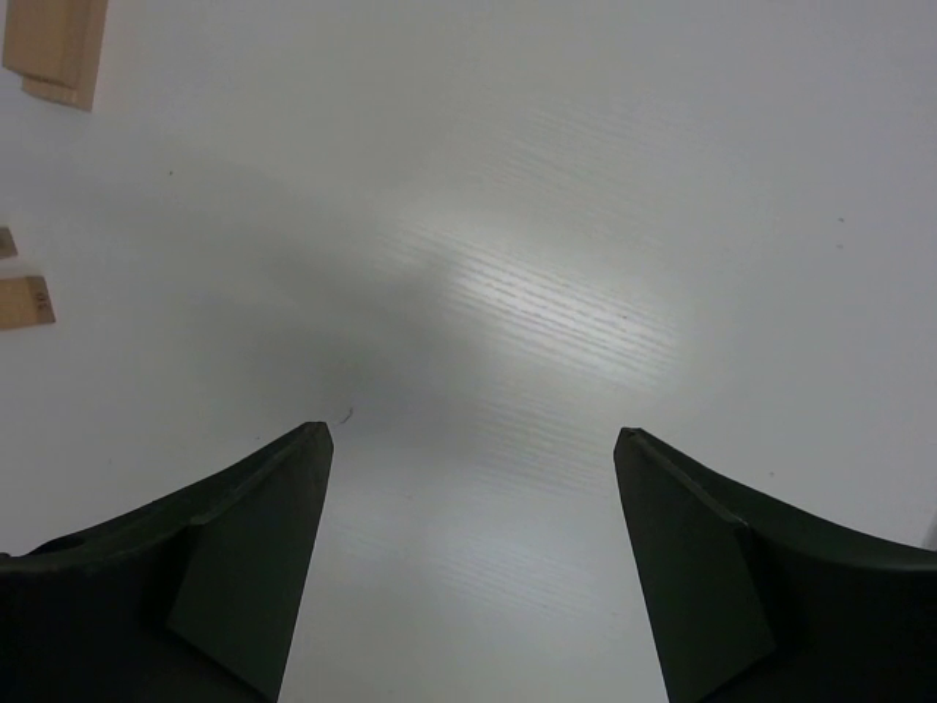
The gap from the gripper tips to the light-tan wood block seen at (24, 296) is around 10 inches.
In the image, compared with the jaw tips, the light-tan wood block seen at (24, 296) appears higher.
